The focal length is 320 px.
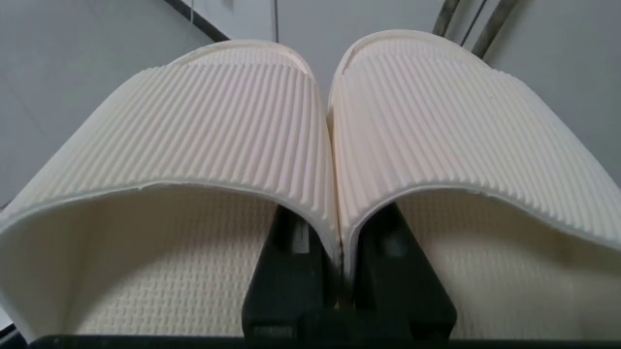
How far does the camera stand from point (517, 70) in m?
0.481

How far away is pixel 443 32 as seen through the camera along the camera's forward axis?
52.5 cm

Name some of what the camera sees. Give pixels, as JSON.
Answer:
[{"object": "white slippers", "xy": [320, 126]}]

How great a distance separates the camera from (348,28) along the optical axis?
25.50 inches

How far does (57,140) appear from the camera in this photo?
3.470 feet

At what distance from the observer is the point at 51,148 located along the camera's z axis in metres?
1.044

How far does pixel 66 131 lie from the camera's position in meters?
1.074
